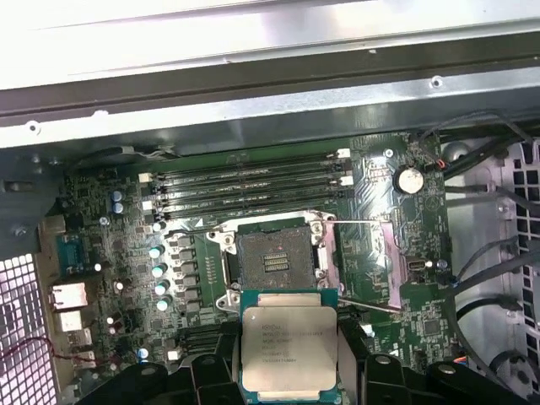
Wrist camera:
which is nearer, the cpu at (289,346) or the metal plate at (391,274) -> The cpu
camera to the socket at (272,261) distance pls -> 26.5 cm
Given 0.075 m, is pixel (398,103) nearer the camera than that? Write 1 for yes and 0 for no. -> 0
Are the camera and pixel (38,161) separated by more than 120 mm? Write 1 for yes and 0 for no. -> 1
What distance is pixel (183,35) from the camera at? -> 27.6 cm
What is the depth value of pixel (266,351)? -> 14.5 cm
